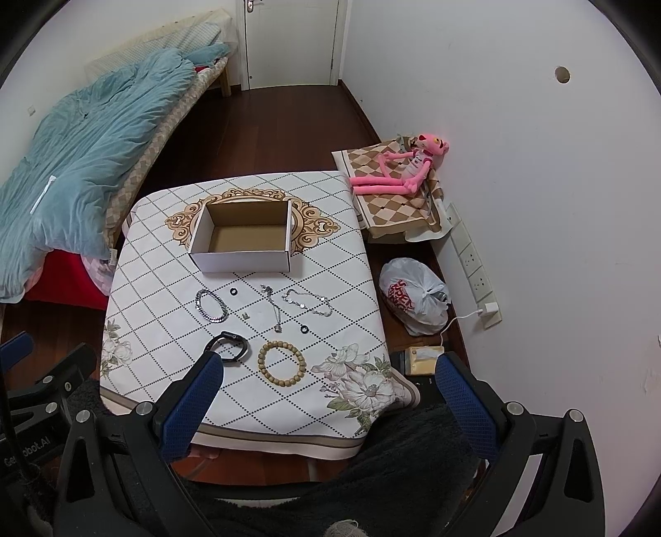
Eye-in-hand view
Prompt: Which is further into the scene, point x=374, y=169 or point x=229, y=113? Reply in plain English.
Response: I'd go with point x=229, y=113.

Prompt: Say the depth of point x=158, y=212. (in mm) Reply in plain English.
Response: Somewhere near 529mm.

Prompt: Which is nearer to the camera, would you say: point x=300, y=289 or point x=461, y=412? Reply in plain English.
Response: Pretty sure it's point x=461, y=412.

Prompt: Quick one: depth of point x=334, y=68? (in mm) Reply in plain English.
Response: That's 1803mm.

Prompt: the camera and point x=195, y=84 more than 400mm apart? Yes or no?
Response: Yes

